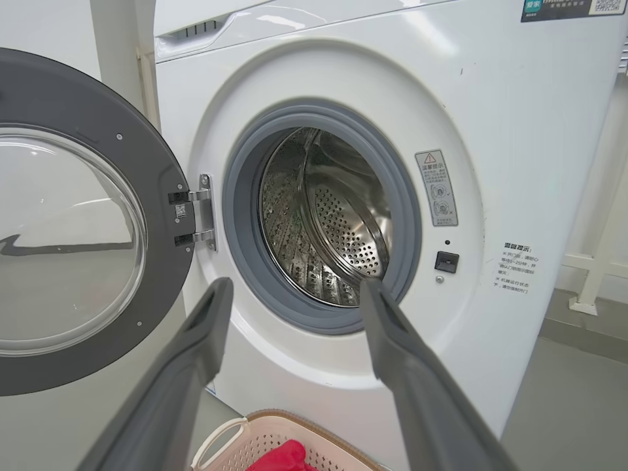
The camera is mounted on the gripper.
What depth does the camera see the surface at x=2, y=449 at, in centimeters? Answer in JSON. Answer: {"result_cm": 55.5}
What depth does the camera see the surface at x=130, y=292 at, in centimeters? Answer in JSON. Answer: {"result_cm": 49.1}
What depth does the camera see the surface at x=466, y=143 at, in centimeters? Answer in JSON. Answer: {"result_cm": 32.2}
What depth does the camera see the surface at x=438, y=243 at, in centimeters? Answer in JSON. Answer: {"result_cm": 37.4}
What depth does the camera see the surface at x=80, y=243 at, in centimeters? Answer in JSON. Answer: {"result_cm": 42.3}
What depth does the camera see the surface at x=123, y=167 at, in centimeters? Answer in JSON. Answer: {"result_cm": 45.8}
